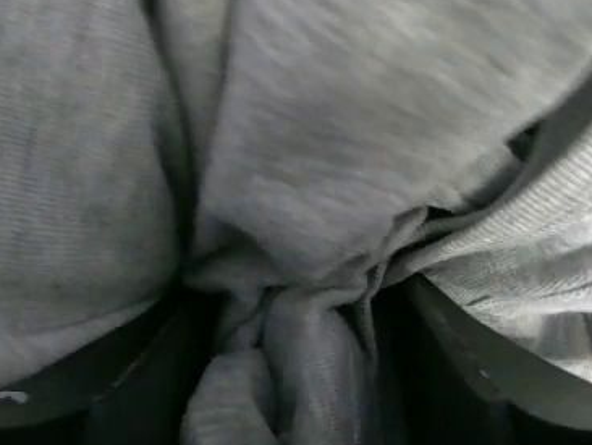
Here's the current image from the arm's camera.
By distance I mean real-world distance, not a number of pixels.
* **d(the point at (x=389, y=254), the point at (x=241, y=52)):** 0.042 m.
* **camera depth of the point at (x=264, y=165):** 0.101 m.
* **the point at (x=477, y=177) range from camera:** 0.103 m.
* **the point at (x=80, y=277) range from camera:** 0.101 m.
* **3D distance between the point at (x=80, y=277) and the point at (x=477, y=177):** 0.066 m.
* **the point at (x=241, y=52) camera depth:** 0.096 m.
